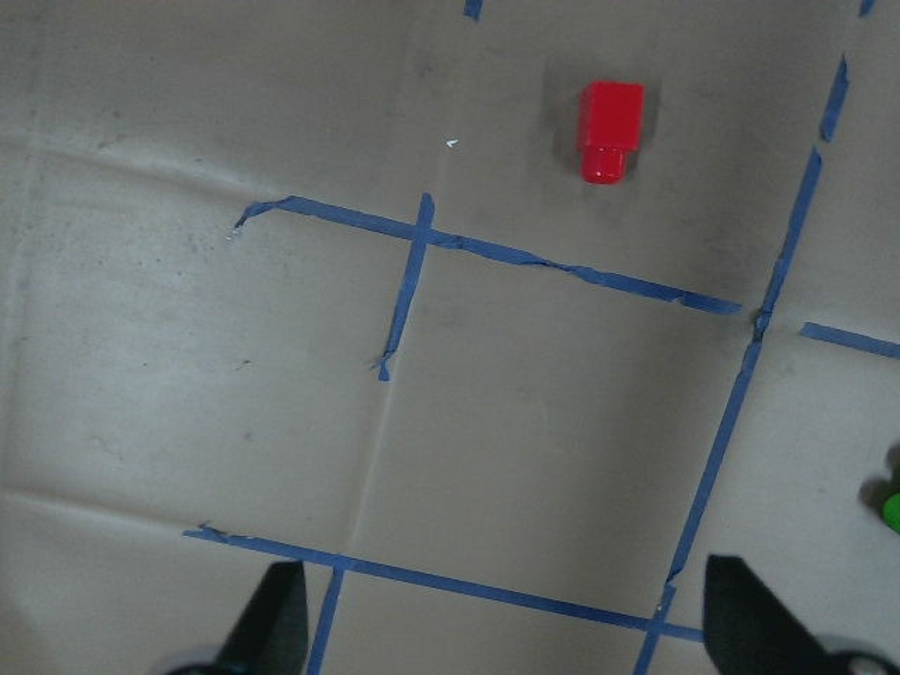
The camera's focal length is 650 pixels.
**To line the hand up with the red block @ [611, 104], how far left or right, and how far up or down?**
Roughly 7.9 centimeters right and 16.8 centimeters up.

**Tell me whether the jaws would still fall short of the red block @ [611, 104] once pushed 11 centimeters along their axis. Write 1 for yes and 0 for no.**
1

